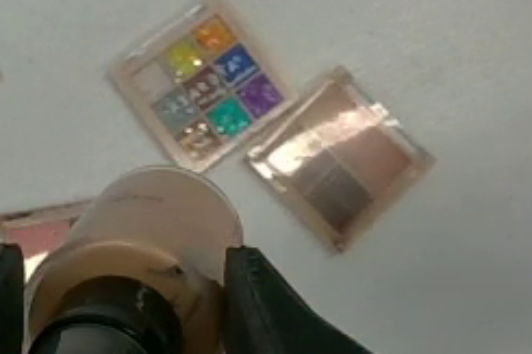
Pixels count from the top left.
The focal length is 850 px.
1. If the robot turns its camera a little to the left, does the small bottle @ (x=127, y=300) move toward the middle of the view?
yes
2. Stretching a string straight from the camera to each, which of the small bottle @ (x=127, y=300) or the rainbow palette @ (x=198, y=83) needs more string?
the rainbow palette
3. With one ping from a sonar on the camera, would it pick up the echo off the small bottle @ (x=127, y=300) before the one off the rainbow palette @ (x=198, y=83)?
yes
4. Does dragging the small bottle @ (x=127, y=300) rightward take it away from the middle of the image?
no
